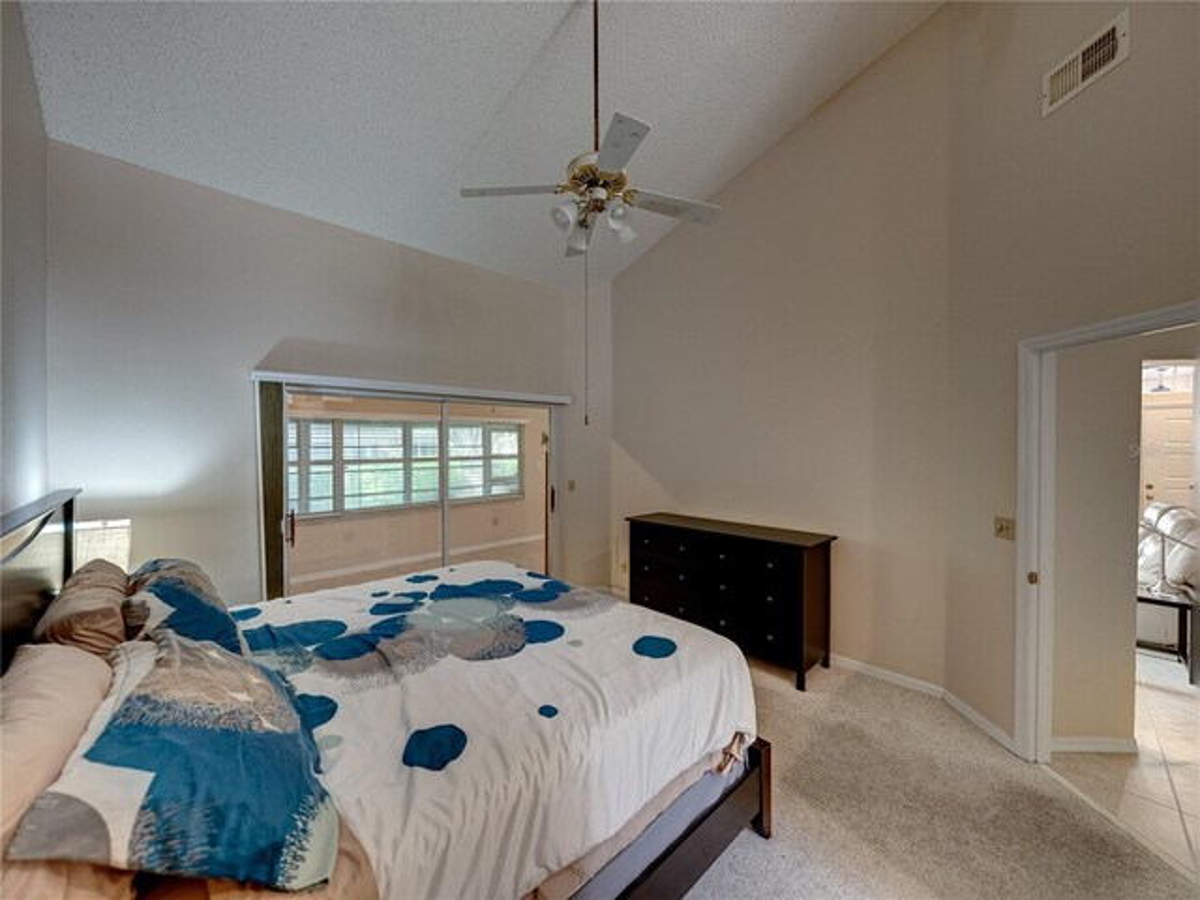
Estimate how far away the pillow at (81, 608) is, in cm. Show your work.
Edges: (102, 559), (102, 657)
True span ≈ 25.4 cm
Span in the image = 657 - 559 = 98 px
Focal length ≈ 470 px
Depth = focal length * true span / span in the image = 470 * 25.4 / 98 = 121.8 cm
